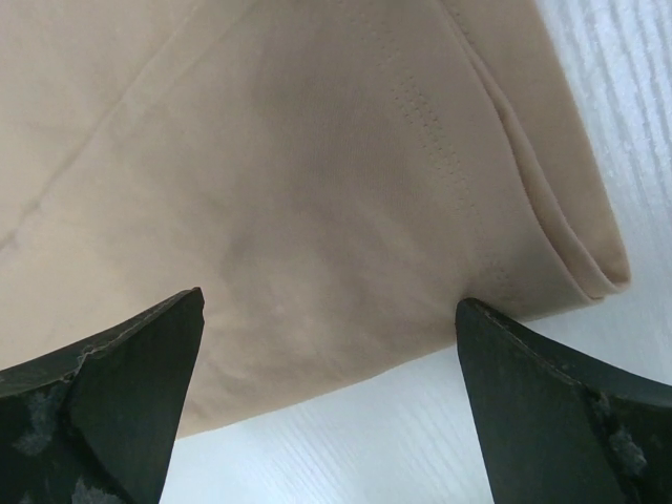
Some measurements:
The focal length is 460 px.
How far do I shift left or right to line up with the tan cloth @ column 316, row 158?
=> left: 0.3 cm
If the hand keeps moving straight where it points, how far until the fingertips are level with the tan cloth @ column 316, row 158?
=> around 3.1 cm
